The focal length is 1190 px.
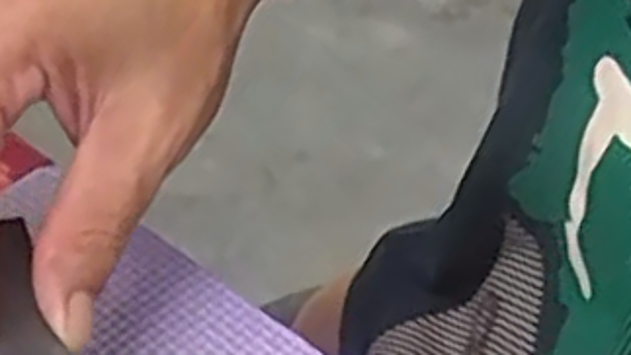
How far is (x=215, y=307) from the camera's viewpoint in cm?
33.0

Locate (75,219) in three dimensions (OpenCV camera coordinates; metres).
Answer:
(-0.056, 0.010, 0.274)

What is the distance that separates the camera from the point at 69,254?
0.27m

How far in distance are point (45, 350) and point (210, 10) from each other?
0.302ft

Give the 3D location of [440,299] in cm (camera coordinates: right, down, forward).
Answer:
(4.0, 3.9, 37.7)

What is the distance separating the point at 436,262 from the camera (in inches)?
14.68

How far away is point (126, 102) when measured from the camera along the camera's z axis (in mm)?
281

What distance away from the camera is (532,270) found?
1.093ft

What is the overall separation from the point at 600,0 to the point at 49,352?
0.474ft

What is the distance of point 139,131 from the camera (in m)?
0.28

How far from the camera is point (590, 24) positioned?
266 millimetres

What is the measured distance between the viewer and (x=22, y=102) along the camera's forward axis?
264mm

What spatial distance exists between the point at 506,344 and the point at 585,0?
0.10 meters

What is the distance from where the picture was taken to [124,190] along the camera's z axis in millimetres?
278

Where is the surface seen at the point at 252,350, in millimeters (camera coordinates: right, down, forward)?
(-17, 47, 320)

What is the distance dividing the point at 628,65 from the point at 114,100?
115 mm

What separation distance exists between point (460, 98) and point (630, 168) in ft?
4.39
